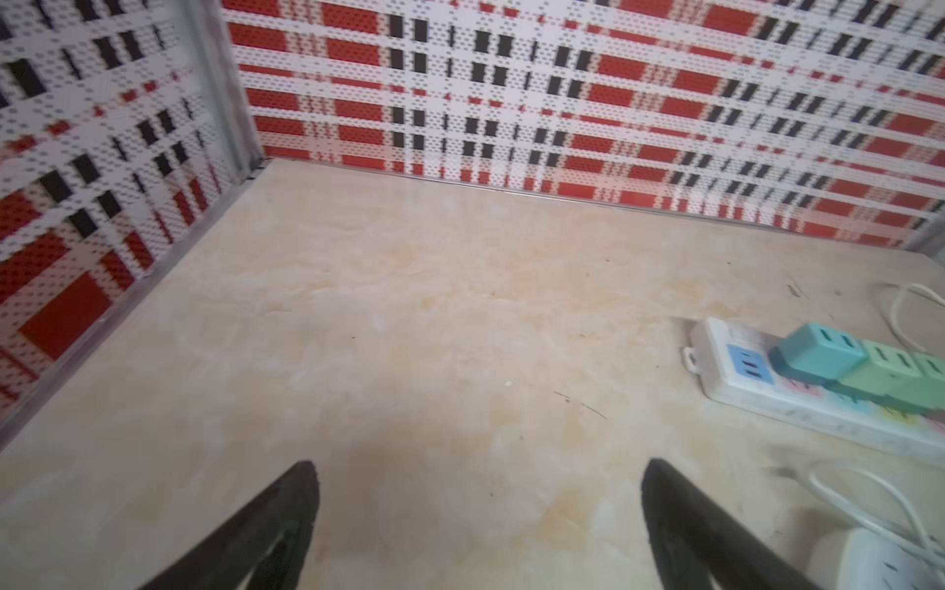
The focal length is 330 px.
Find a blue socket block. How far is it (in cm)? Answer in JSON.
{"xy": [818, 353], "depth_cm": 27.8}
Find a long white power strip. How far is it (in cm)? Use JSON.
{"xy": [726, 355], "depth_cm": 31.0}
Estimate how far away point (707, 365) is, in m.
0.317
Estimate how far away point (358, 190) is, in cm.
45.7
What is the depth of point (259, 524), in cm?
7.1
